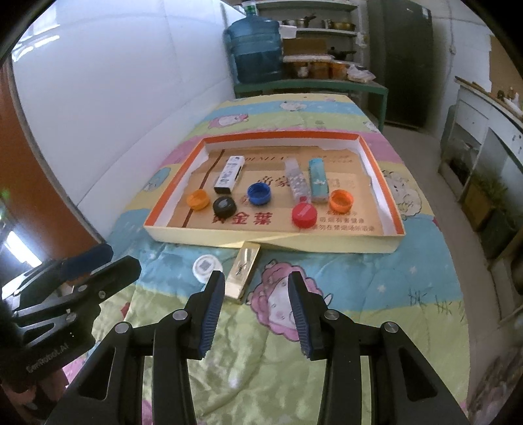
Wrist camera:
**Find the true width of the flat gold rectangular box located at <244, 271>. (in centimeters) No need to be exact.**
2 cm, roughly.

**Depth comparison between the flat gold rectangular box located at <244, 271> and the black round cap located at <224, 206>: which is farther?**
The black round cap is the farther one.

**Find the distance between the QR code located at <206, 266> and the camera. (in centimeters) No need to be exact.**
Its depth is about 20 cm.

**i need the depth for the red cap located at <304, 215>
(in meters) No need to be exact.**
Somewhere near 0.22 m.

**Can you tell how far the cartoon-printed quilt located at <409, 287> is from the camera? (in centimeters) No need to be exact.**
About 16 cm.

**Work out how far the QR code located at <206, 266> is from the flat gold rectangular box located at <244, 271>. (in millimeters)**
That's roughly 43 mm.

